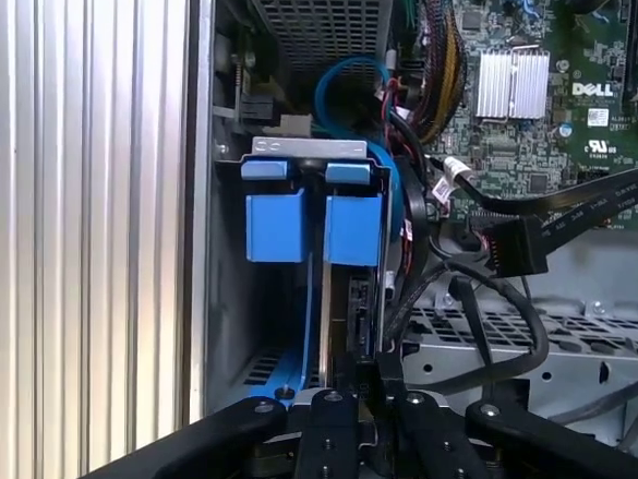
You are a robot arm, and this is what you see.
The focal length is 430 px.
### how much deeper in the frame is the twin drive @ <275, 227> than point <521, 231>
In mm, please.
about 64mm

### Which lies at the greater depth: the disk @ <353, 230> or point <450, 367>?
point <450, 367>

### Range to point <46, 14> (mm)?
about 332mm

